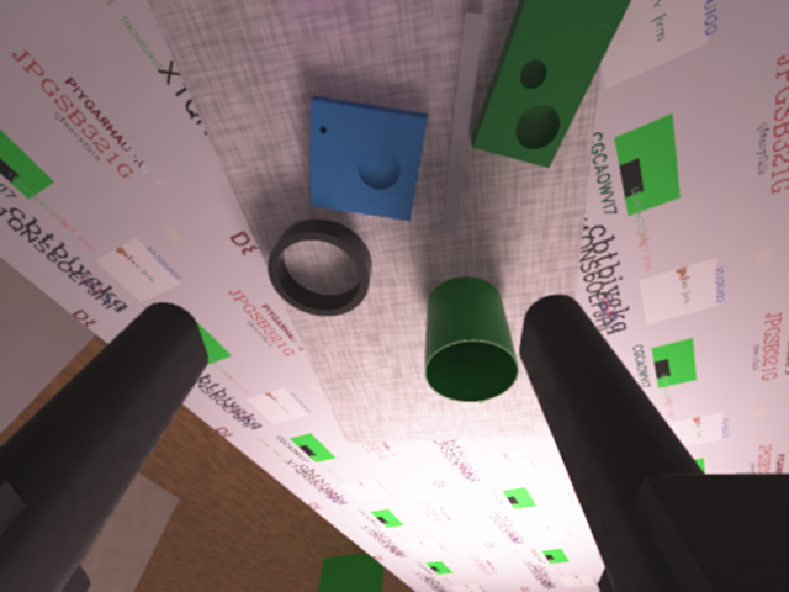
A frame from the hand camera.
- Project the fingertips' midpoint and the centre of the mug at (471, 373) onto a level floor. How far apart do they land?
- 192 mm
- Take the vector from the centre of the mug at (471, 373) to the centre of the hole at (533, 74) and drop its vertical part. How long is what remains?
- 207 mm
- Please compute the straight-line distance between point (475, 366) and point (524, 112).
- 220 mm
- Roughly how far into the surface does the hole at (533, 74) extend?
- 8 mm
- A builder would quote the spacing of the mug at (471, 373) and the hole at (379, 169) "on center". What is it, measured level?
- 161 mm
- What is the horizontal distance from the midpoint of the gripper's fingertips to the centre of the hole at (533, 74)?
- 84 mm
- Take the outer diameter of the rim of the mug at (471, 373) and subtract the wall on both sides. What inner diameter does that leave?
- 74 mm
